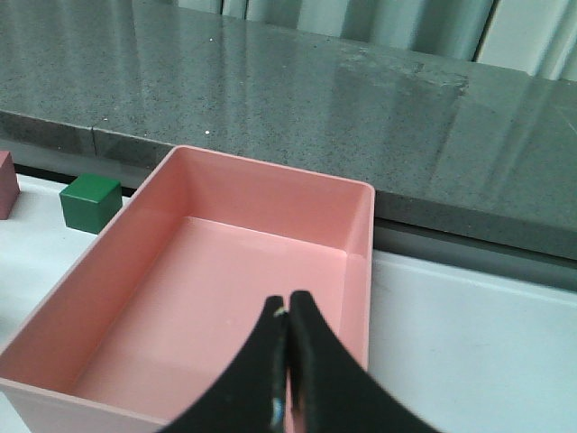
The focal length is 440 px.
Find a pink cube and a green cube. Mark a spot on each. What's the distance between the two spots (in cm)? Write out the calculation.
Pink cube: at (9, 184), depth ≈ 53.1 cm
Green cube: at (91, 200), depth ≈ 49.8 cm
Difference across the image ≈ 11.4 cm
Depth difference = 53.1 − 49.8 = 3.3 cm
Distance = √(difference across the image² + depth difference²) = √(11.4² + 3.3²) = 11.9 cm
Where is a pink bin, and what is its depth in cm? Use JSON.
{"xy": [153, 311], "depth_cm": 43.7}
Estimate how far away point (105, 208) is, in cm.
51.4
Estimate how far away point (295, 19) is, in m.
1.024
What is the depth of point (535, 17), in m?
0.891
